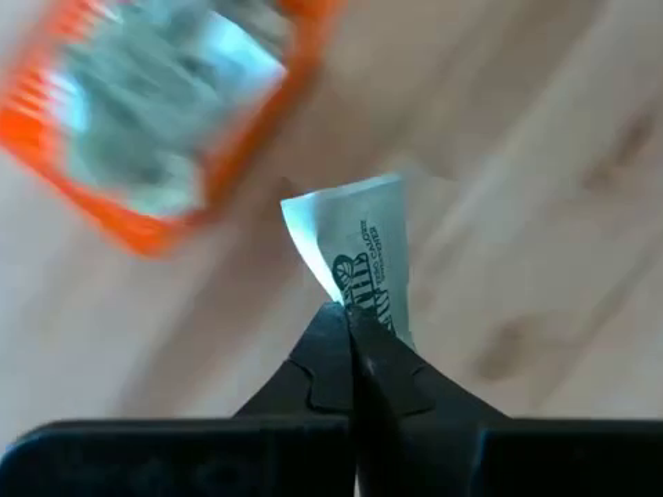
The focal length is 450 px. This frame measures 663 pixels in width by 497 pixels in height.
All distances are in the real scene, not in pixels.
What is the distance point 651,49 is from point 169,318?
0.950 ft

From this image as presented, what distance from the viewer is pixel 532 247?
23.4 cm

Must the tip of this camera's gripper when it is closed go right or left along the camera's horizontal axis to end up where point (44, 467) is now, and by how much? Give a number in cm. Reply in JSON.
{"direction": "left", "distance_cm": 2.7}

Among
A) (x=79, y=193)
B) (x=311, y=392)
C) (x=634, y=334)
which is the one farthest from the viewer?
(x=634, y=334)

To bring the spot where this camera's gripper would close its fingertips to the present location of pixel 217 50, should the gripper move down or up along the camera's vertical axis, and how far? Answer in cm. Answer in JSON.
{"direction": "up", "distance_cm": 10.6}

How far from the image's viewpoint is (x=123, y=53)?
0.628 ft

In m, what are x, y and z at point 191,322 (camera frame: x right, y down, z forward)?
(-0.077, 0.041, 0.241)

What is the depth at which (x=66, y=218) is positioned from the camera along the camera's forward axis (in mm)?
249

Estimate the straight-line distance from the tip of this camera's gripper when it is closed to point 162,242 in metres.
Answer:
0.130

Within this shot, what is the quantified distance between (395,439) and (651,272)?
0.225 meters

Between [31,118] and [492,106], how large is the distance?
227mm

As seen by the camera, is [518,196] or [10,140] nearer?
[10,140]

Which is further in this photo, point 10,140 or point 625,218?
point 625,218

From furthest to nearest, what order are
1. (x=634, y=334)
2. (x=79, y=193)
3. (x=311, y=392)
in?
(x=634, y=334)
(x=79, y=193)
(x=311, y=392)

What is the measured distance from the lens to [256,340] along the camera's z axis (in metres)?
0.239

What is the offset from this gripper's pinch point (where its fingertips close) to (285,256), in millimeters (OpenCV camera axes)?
(-29, -16, 131)

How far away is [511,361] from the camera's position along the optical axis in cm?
23.1

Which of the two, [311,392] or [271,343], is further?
[271,343]

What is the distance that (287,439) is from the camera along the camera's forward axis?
3.4cm

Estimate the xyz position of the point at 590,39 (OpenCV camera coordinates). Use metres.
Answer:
(0.134, -0.109, 0.239)

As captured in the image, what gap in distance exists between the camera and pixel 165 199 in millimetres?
205

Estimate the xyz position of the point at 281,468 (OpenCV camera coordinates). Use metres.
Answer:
(-0.004, 0.017, 0.034)

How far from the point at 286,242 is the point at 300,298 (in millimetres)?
31

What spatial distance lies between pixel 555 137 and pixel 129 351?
0.256 m

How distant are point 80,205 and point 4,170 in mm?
103

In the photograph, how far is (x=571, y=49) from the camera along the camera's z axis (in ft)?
0.785

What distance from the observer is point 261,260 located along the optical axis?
241 mm
